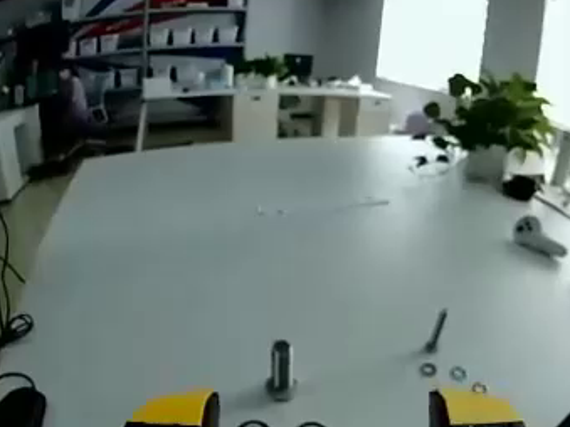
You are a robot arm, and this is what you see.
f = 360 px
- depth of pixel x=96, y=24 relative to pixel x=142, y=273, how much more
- 161.4 inches
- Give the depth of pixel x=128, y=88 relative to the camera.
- 199.0 inches
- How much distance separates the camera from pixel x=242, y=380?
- 13.4 inches
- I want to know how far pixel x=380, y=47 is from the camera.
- 166.9 inches
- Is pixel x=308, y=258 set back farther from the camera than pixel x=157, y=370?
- Yep
